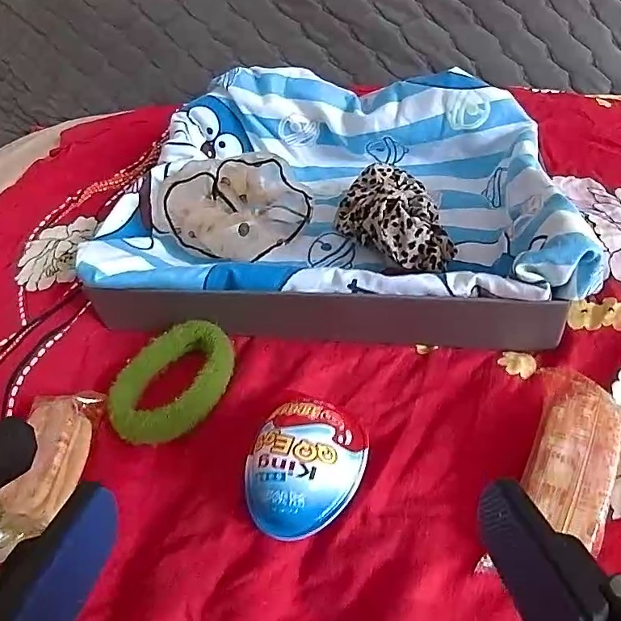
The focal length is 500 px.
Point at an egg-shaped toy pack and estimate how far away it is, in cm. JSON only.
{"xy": [307, 469], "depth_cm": 19.9}
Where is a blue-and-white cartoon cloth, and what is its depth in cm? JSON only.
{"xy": [386, 123], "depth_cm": 37.4}
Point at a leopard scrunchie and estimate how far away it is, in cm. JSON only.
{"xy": [391, 219], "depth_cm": 28.7}
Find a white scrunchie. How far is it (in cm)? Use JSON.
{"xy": [237, 204], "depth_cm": 35.2}
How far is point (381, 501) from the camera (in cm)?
21.5
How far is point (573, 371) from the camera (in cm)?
23.6
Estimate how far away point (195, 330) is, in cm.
29.4
